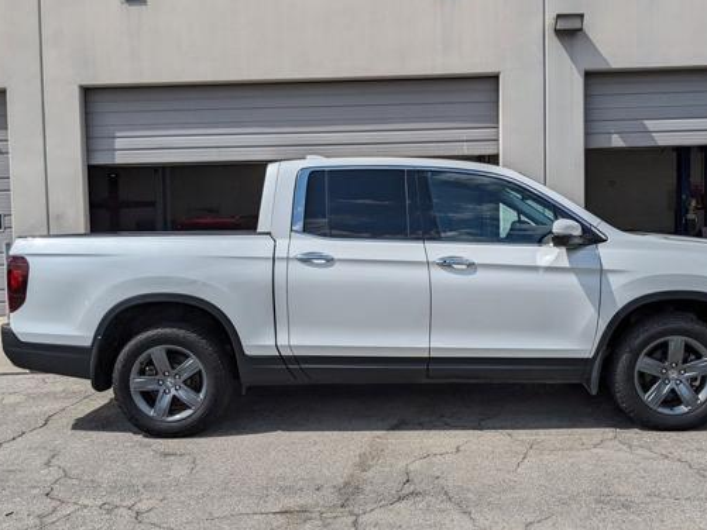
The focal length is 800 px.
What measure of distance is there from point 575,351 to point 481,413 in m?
1.00

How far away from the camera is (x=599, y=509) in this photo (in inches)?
166

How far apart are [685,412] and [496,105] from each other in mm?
6134

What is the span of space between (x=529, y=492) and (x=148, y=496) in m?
2.17

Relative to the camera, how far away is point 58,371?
5713 mm

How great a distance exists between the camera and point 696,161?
17506mm

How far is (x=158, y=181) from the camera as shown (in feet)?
53.4

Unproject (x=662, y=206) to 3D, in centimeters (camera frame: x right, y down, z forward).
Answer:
(760, -144, 1946)

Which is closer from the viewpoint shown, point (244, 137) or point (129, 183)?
point (244, 137)

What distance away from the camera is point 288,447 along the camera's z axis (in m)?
5.43

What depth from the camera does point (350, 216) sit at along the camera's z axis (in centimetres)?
569

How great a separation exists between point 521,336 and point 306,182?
186 cm

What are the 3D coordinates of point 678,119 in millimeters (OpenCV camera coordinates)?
(4337, -1953, 10585)

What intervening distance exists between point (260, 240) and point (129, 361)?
1234 millimetres

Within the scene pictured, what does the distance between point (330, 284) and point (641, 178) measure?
15.8 meters

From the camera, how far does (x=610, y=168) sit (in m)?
19.5

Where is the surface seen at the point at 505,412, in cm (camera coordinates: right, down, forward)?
(118, 114, 614)

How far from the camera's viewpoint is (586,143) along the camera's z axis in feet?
35.0

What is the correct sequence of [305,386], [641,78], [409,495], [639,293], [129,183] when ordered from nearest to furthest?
[409,495]
[639,293]
[305,386]
[641,78]
[129,183]

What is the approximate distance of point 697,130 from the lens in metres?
10.6

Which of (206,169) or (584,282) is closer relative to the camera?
(584,282)

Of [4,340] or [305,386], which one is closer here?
[4,340]

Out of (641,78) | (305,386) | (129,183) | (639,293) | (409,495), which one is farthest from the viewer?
(129,183)
